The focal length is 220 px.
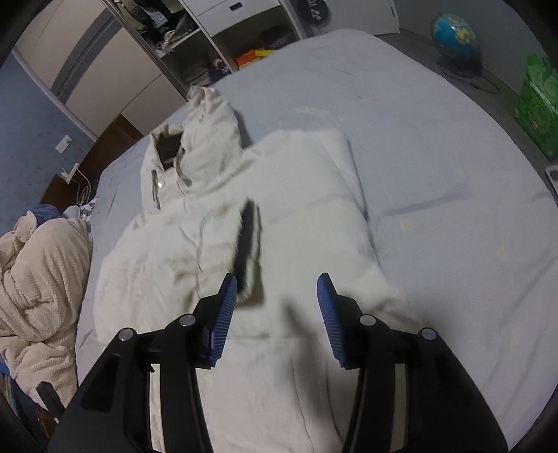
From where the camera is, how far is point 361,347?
0.217 ft

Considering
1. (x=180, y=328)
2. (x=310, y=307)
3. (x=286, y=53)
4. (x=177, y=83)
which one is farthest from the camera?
(x=177, y=83)

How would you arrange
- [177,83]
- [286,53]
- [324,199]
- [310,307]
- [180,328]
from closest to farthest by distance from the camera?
1. [180,328]
2. [310,307]
3. [324,199]
4. [286,53]
5. [177,83]

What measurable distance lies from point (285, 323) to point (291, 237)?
87mm

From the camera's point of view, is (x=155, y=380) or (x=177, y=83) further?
(x=177, y=83)

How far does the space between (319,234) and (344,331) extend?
5.38 inches

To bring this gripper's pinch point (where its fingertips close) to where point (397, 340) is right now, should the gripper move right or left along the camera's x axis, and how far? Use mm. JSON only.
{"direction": "right", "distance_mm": 46}

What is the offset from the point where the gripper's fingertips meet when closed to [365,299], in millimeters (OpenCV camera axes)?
(73, 26, 35)

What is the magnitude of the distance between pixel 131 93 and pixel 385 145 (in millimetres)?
1644

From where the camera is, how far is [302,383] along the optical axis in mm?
147

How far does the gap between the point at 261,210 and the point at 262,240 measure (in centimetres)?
3.7

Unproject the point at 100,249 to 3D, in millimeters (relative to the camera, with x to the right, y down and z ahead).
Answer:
(-622, 83, 554)

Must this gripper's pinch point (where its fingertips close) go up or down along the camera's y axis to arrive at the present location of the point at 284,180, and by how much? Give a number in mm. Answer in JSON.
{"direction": "up", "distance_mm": 91}

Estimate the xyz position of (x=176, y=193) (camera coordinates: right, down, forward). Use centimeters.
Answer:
(-18.3, -5.9, 34.9)

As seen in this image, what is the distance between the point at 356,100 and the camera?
32.4 centimetres

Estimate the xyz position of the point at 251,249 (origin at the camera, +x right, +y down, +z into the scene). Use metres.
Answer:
(-0.029, 0.025, 0.230)

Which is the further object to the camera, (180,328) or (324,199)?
(324,199)

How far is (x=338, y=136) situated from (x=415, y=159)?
108 millimetres

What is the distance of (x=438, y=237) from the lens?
178mm

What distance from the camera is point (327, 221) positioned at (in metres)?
0.21

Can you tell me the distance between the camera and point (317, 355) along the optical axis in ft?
0.51

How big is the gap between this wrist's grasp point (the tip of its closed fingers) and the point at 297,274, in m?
0.07

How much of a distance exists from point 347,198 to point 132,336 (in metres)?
0.21

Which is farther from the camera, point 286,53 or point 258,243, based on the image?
point 286,53

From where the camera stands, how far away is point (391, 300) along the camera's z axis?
0.531ft

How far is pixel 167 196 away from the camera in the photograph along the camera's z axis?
35.7 centimetres

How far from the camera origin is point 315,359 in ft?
0.51
